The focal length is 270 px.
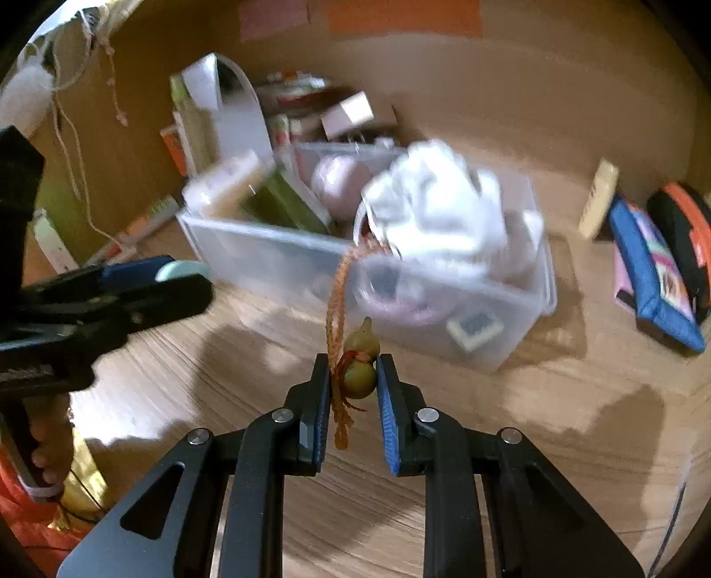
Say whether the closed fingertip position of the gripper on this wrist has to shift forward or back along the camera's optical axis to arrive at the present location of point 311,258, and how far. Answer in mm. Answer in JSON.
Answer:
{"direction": "forward", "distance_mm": 22}

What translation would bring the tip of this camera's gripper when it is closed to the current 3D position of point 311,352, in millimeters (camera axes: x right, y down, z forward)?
(-28, 2, 53)

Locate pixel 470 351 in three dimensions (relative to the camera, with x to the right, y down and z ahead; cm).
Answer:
(7.1, 3.3, 15.2)

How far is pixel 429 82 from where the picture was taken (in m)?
0.26

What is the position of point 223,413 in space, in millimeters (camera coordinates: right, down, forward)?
(-84, 77, 153)

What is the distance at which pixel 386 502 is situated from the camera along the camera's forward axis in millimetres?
113

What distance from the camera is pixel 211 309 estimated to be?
8.56 inches

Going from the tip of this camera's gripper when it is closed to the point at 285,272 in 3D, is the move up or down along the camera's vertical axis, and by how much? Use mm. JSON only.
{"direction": "up", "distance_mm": 52}

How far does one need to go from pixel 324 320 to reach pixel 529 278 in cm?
14.1

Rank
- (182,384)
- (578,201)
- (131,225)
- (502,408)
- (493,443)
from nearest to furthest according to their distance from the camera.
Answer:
(493,443)
(502,408)
(182,384)
(578,201)
(131,225)

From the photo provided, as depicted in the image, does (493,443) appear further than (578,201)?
No

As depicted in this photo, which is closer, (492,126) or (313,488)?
(313,488)

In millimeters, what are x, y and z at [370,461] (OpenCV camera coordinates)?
(10, 90, 130)

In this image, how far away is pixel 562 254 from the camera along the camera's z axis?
0.23 m

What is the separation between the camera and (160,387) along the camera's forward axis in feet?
0.55

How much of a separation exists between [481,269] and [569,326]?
132 mm

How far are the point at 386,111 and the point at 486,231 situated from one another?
278 millimetres

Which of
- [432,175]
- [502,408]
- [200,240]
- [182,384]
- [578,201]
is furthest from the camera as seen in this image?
[578,201]

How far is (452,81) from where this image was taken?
0.24m

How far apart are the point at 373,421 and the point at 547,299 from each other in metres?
0.11

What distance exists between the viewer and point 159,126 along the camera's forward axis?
1.025ft

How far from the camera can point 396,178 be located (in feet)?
0.43

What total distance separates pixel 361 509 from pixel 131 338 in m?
0.25

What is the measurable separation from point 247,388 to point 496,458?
0.503 feet

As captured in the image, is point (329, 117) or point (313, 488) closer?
point (313, 488)

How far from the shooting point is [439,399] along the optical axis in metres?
0.15

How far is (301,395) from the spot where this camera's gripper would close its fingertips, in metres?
0.04
